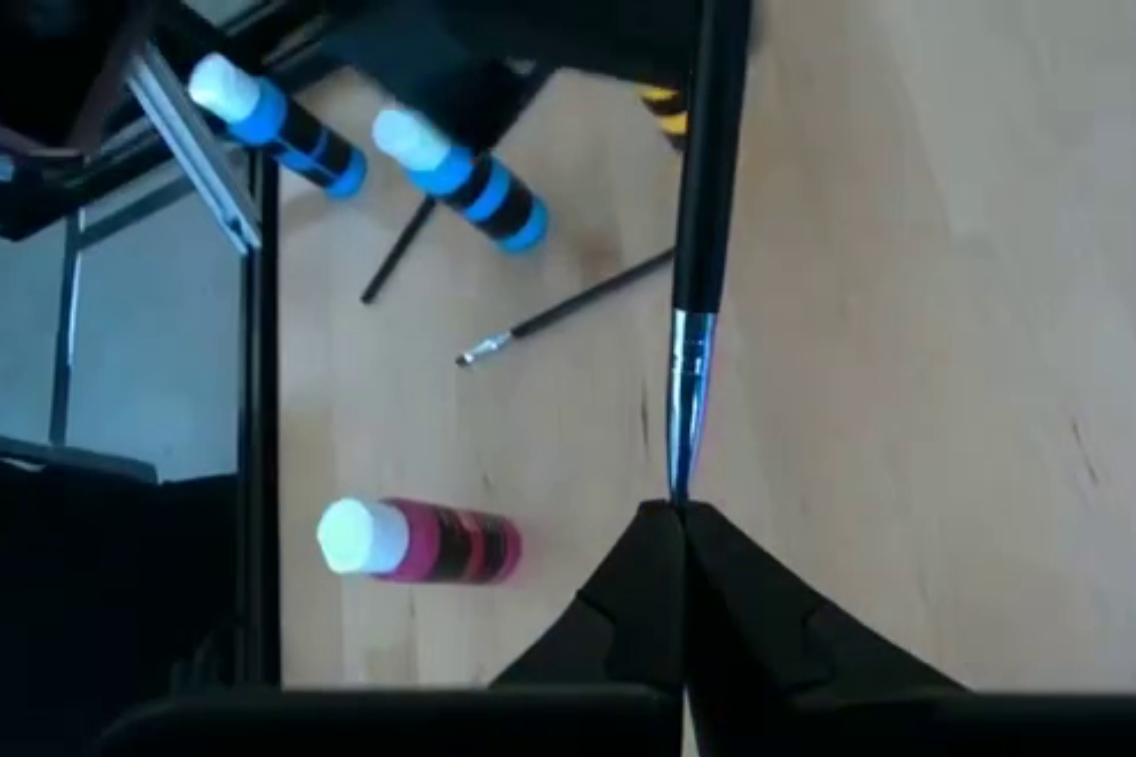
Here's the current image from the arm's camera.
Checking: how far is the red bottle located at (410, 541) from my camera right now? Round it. Approx. 29 cm
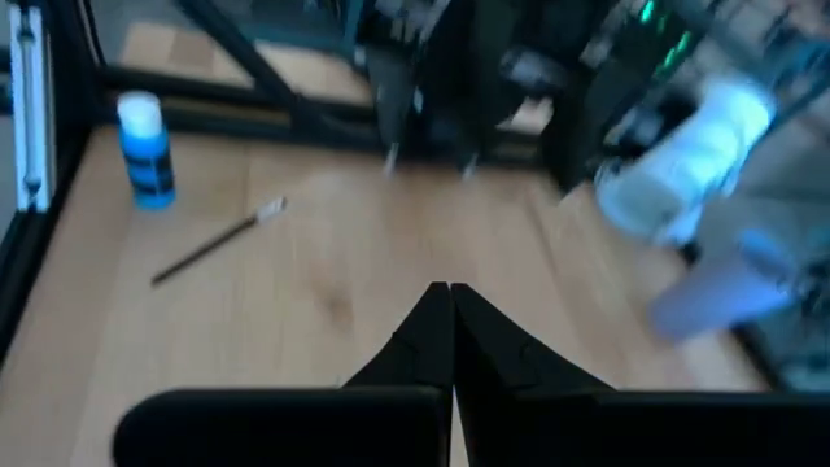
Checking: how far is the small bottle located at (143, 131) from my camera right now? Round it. Approx. 31 cm
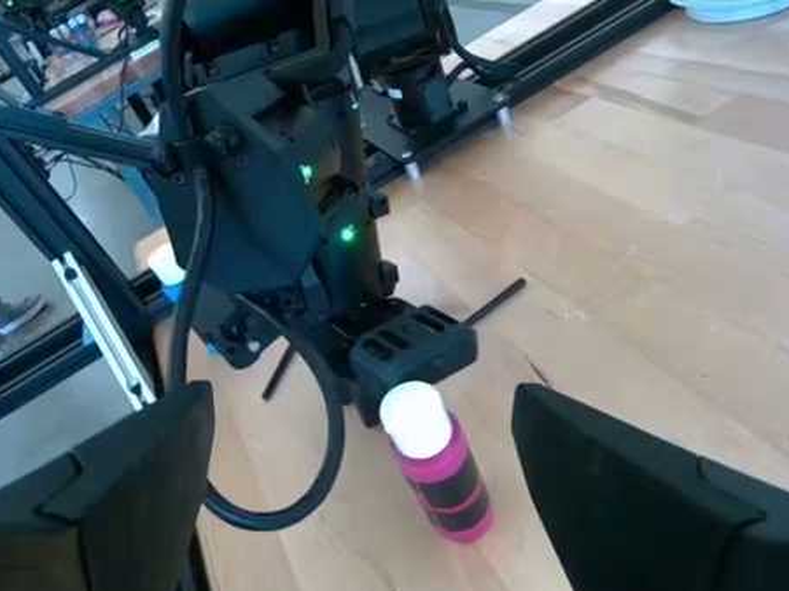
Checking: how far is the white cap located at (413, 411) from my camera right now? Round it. Approx. 24 cm
